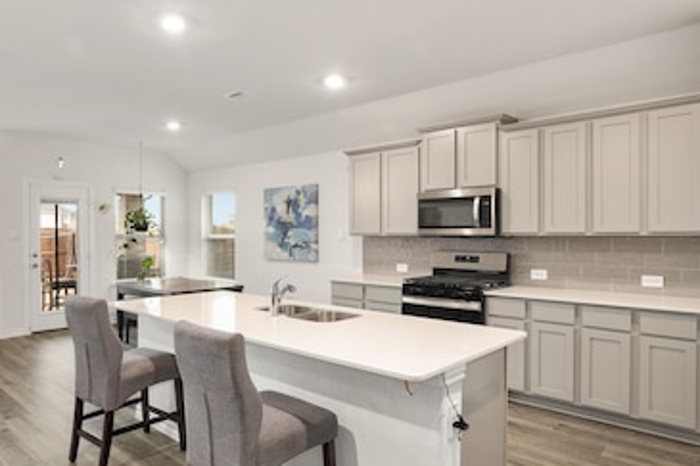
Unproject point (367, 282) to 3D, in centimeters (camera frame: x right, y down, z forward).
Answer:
(14, 52, 518)

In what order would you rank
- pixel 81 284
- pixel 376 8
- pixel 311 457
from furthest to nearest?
pixel 81 284
pixel 376 8
pixel 311 457

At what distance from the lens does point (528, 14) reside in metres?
3.19

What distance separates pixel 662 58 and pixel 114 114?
5.03 metres

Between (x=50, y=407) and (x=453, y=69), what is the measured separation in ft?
13.8

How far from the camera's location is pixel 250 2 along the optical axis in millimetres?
2850

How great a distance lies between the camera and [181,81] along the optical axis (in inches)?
168

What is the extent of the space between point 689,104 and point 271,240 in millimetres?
4778

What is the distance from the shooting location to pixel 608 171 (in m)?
4.11

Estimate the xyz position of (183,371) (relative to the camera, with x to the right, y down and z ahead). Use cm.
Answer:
(-69, 56, 195)

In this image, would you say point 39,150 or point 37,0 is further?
point 39,150

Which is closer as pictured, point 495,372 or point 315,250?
point 495,372

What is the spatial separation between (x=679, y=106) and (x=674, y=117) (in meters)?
0.08

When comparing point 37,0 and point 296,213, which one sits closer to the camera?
point 37,0

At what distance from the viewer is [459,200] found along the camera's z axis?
4.78 metres

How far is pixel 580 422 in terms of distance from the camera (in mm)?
3819

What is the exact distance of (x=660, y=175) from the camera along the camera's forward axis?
3.90 meters

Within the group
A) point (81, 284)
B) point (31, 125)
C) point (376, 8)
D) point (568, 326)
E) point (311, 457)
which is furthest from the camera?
point (81, 284)

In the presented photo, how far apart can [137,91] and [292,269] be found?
312 cm

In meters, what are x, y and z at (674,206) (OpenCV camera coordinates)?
(2.25, -0.19, 3.84)

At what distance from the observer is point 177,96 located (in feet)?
15.5

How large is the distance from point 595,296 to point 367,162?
8.42 feet

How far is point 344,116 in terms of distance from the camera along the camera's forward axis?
5.53 m
